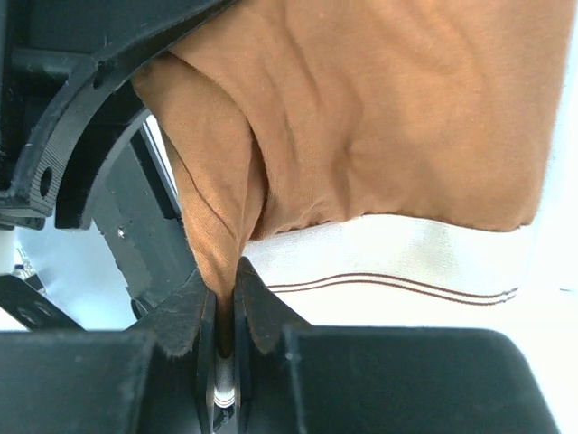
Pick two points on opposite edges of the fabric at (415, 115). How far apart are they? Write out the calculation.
Physical size ≈ 12.4 cm
Edge pixels: (179, 194), (562, 67)
Size in the image = √((562 - 179)² + (194 - 67)²) = 404 px
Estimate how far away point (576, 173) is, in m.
0.129
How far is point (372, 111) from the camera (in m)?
0.147
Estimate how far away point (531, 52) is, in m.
0.118
